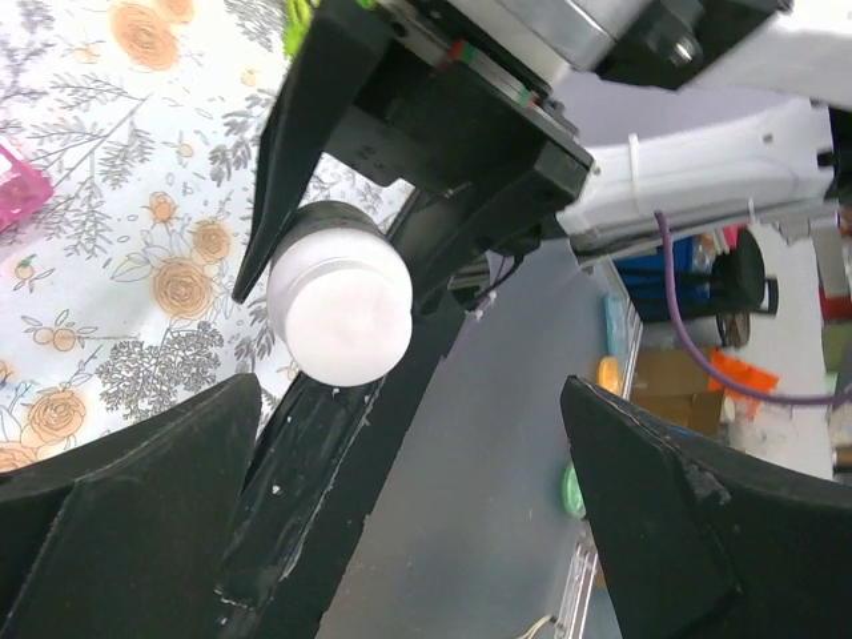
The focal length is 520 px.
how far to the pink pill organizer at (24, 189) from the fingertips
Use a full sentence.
The pink pill organizer is located 0.251 m from the end effector's fingertips.
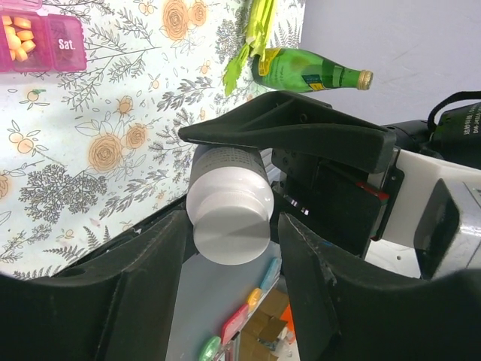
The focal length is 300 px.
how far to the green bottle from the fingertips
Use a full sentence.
The green bottle is located 0.380 m from the end effector's fingertips.
